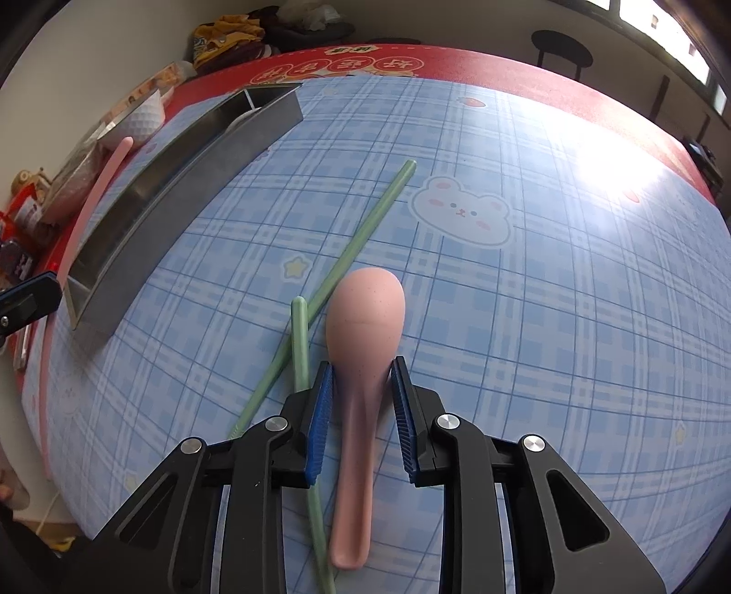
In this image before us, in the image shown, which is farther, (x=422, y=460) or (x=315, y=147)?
(x=315, y=147)

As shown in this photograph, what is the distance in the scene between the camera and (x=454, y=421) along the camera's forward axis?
2.98 inches

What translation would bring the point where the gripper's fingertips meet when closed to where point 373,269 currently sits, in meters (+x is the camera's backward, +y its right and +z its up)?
(-0.009, 0.005, 0.053)

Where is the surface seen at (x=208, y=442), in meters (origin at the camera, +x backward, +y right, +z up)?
(-0.123, -0.082, -0.075)

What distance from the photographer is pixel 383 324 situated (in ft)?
0.39

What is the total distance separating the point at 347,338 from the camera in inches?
4.57

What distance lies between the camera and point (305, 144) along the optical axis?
8.44 inches

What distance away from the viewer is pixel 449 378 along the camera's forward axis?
123 mm

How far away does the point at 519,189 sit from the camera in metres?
0.16

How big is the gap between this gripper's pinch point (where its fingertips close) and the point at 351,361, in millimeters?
21

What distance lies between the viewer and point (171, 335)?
153mm

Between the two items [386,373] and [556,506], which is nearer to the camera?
[556,506]

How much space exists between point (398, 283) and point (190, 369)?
0.13 m

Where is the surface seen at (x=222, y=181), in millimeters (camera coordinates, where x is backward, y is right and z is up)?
(-200, -116, 102)

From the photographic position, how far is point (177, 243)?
0.619ft

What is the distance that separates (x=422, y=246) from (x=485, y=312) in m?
0.05

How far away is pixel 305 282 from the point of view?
155 millimetres

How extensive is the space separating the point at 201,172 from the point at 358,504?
235mm

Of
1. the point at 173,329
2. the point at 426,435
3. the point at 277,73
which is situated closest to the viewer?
the point at 426,435

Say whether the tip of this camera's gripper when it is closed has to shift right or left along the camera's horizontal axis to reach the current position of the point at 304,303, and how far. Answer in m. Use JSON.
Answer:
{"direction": "left", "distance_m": 0.029}

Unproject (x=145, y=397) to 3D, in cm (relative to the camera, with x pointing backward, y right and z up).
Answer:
(-13.8, -14.0, -6.2)

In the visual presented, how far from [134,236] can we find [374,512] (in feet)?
0.73

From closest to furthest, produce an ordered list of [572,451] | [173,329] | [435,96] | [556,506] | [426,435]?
[556,506] < [426,435] < [572,451] < [173,329] < [435,96]

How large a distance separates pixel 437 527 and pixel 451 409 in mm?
58

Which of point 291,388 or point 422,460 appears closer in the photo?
point 422,460

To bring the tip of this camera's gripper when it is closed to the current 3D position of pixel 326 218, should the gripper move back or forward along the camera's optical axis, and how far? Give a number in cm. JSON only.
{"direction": "forward", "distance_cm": 4.3}

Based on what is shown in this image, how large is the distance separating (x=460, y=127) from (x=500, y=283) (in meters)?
0.16
